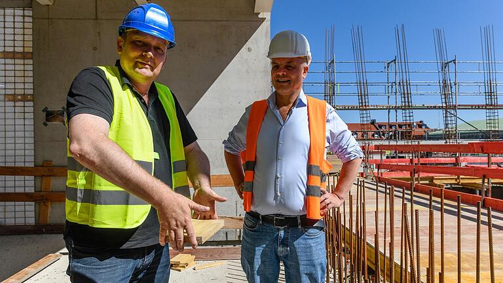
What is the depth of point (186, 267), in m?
4.47
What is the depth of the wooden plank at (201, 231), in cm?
164.6
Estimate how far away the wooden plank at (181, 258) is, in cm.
470.1
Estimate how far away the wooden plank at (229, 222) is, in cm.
405.9
